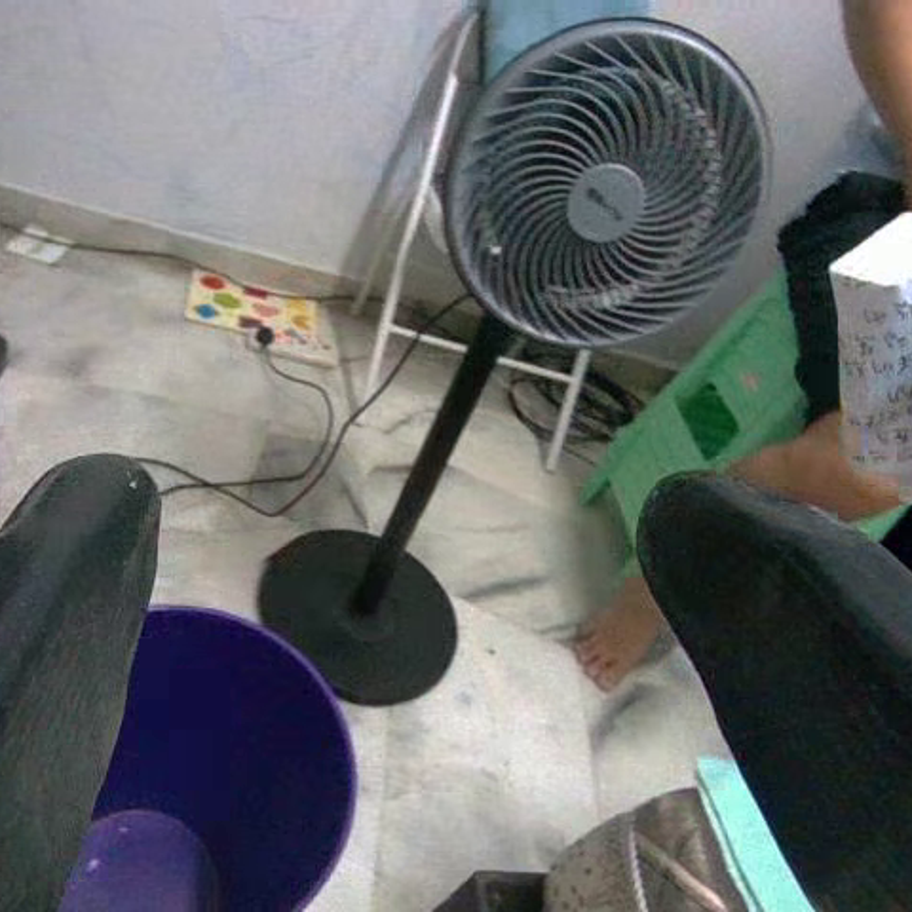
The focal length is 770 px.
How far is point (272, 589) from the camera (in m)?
1.051
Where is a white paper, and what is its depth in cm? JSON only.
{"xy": [897, 280], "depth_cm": 22.2}
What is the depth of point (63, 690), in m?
0.068
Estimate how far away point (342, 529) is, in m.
1.211
